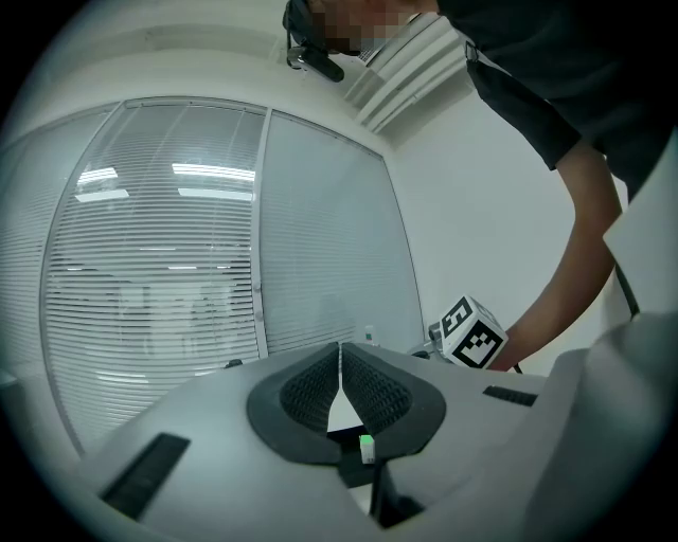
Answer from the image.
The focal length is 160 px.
The camera sees the spot at pixel 422,163 at a depth of 112.7 centimetres.
The camera sees the spot at pixel 420,163 at a depth of 114.5 centimetres.
The camera sees the spot at pixel 228,245 at a depth of 56.8 centimetres.
The camera sees the spot at pixel 369,282 at a depth of 91.4 centimetres.
The camera sees the spot at pixel 406,325 at a depth of 101.6 centimetres.
The camera sees the spot at pixel 432,138 at a depth of 101.4 centimetres.
The spot at pixel 279,220 sits 70.7 centimetres from the camera.
